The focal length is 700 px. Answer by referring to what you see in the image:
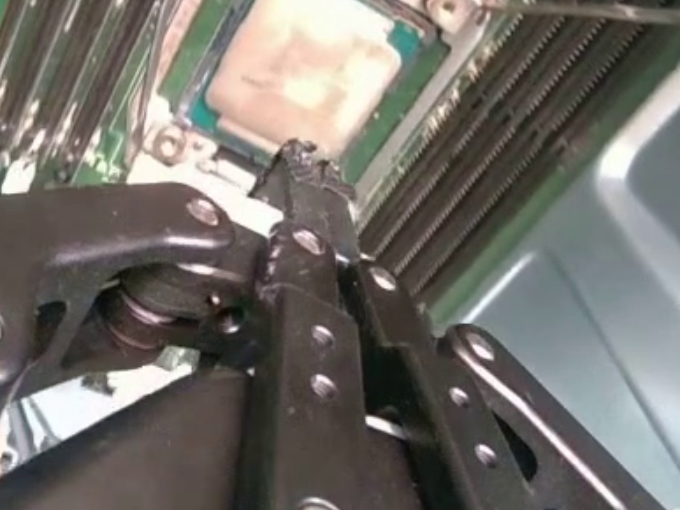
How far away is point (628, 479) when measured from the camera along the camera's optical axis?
0.354 feet

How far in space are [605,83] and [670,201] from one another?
3.8cm

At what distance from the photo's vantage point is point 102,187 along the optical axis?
0.102 metres

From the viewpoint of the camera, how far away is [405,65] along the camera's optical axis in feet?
0.630

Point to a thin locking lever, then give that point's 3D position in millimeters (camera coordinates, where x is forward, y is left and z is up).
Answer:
(607,13), at (144, -53, 48)

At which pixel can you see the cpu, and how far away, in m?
(310, 62), 0.185 m

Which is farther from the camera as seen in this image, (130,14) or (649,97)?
(649,97)

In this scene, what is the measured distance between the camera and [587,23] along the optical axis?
0.195m

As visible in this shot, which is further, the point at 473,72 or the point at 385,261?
the point at 385,261

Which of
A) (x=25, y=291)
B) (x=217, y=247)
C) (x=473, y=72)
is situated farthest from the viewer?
(x=473, y=72)

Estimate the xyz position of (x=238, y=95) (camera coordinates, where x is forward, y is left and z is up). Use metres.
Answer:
(0.188, 0.028, 0.044)

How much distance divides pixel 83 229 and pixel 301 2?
0.108 m

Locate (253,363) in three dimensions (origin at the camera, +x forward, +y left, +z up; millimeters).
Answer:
(88, 11, -14)

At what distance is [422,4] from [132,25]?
0.077 metres

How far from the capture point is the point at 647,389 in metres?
0.173

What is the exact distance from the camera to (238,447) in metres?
0.074

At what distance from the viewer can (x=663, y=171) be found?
20.2 cm

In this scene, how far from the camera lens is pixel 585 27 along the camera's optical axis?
19.5 centimetres

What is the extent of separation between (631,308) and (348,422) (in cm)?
13.0
